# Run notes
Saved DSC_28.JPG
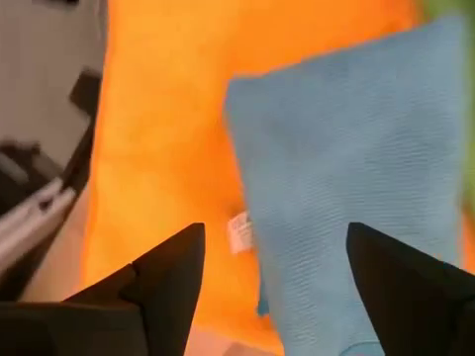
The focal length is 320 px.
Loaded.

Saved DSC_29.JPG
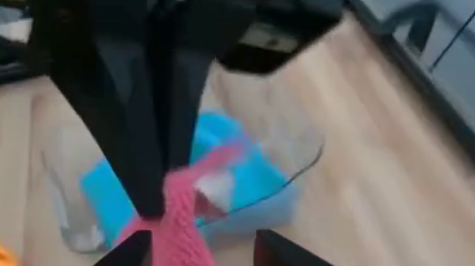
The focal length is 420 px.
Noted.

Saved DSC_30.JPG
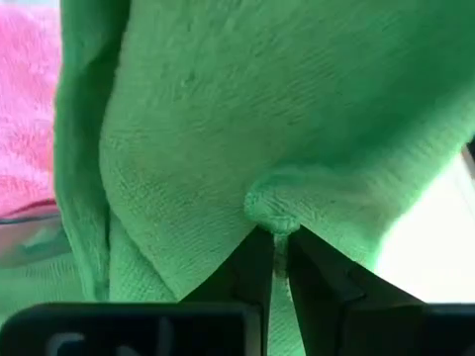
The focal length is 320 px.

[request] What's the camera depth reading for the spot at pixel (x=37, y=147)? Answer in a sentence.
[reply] The camera is 0.171 m from the spot at pixel (x=37, y=147).
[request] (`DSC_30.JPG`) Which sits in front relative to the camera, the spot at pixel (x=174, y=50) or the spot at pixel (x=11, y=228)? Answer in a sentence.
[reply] The spot at pixel (x=174, y=50) is closer to the camera.
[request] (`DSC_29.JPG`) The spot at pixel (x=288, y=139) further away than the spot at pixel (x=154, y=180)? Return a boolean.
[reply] true
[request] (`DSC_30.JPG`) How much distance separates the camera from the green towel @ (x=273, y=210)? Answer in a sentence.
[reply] I'd say 0.095 m.
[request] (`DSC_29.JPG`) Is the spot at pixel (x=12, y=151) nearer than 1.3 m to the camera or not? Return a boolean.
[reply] true
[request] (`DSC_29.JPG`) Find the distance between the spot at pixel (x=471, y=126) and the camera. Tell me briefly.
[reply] Depth: 0.543 m.
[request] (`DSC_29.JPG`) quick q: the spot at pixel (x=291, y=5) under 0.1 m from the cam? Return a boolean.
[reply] false
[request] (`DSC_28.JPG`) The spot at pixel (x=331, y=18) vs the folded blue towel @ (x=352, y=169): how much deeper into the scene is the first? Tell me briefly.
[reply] Estimated 0.033 m.
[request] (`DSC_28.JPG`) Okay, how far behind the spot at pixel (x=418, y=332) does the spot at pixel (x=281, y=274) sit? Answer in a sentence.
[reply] My estimate is 0.085 m.
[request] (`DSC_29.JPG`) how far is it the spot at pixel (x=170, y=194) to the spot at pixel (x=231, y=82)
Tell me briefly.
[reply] Roughly 0.505 m.
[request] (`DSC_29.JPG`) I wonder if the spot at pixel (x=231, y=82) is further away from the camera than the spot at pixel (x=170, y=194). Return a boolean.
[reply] true
